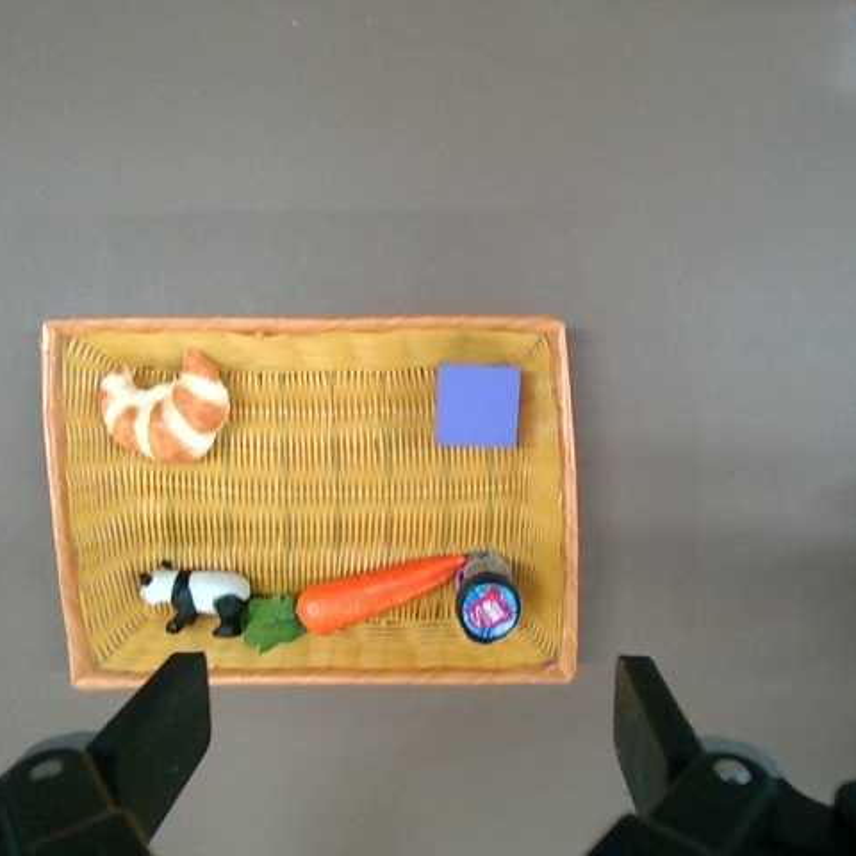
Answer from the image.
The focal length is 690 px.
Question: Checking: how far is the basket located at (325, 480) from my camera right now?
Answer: Around 0.583 metres

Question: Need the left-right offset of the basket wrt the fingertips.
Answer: Left by 0.100 metres

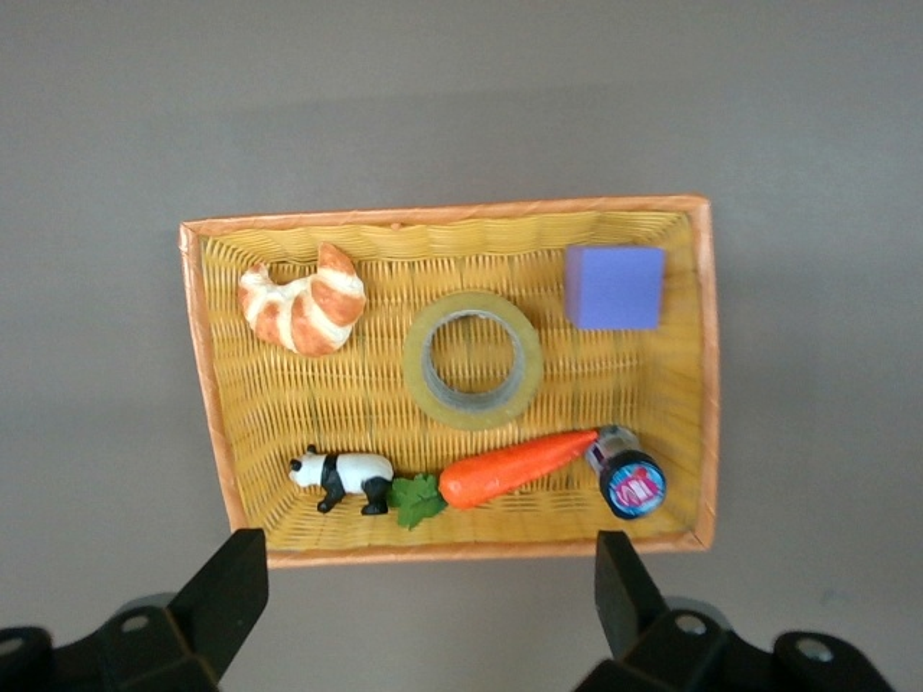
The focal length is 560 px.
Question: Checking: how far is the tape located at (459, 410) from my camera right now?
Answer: Around 0.448 metres

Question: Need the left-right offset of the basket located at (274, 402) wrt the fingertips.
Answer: Left by 0.159 metres

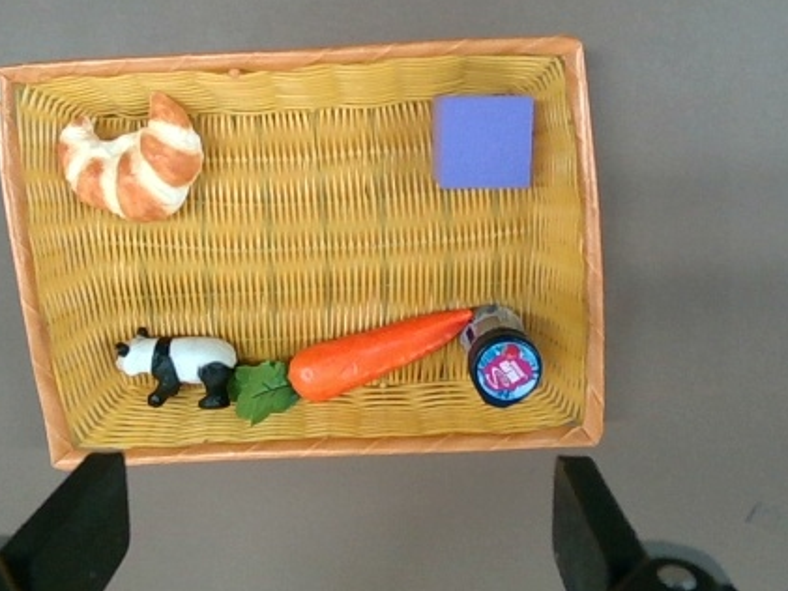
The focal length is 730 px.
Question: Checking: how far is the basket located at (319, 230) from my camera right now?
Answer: Around 0.550 metres

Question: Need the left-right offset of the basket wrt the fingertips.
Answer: Left by 0.041 metres

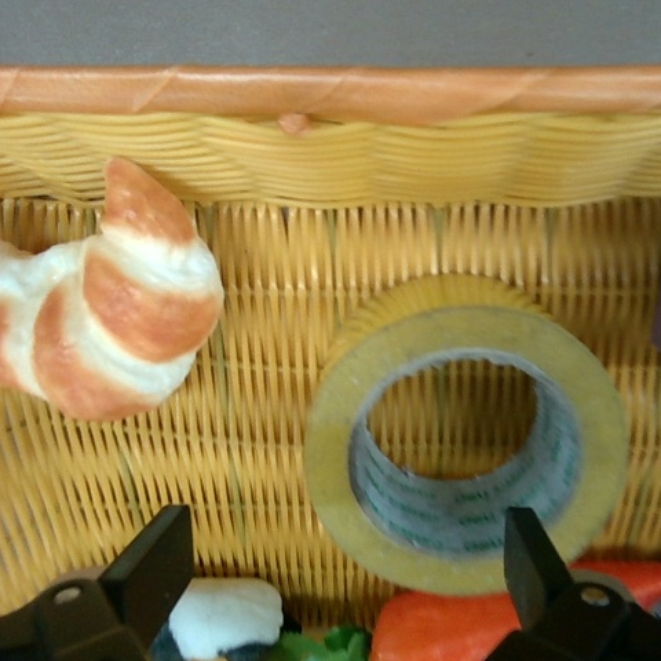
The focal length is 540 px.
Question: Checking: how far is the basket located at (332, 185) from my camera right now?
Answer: Around 0.185 metres

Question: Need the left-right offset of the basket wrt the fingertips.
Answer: Left by 0.007 metres

